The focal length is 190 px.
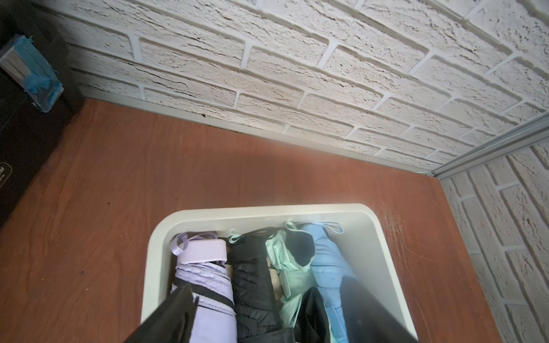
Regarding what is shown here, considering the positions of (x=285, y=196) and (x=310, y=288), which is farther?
(x=285, y=196)

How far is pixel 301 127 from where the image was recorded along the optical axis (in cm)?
49.0

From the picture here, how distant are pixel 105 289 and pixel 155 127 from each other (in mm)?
261

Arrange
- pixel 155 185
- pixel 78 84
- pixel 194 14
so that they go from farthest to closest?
pixel 78 84, pixel 155 185, pixel 194 14

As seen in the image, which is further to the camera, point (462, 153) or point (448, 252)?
point (462, 153)

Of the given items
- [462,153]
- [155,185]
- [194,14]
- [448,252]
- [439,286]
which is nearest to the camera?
[194,14]

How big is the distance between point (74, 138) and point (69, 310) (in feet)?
0.802

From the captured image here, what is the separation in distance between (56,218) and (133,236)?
4.03 inches

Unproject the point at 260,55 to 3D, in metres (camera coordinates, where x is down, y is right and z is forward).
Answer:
(-0.199, -0.017, 0.338)

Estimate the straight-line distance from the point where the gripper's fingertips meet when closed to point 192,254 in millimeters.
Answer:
147

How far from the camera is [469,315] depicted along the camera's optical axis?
0.453m

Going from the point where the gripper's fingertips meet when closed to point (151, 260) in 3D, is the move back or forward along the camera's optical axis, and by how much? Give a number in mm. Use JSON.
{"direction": "forward", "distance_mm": 77}

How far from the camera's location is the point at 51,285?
247 millimetres

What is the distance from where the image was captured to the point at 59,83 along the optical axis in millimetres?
264

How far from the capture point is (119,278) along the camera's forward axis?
27.2 cm

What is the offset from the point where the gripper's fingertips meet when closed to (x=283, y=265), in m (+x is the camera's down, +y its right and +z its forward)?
(0.072, 0.019, 0.187)

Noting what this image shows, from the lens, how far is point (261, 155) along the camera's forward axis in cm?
43.6

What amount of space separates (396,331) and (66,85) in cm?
45.0

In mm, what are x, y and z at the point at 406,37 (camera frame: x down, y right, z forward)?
(-217, 225, 319)

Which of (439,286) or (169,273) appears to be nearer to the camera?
(169,273)

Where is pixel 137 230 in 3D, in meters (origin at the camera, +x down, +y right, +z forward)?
(0.080, -0.208, 0.302)

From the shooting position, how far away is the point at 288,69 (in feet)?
1.189

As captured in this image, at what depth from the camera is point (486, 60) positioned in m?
0.357

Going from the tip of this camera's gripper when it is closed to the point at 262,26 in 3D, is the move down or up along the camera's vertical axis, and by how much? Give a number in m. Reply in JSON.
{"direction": "up", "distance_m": 0.270}

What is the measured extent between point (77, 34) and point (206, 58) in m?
0.195

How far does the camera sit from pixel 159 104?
418 mm

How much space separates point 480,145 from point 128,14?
0.909 m
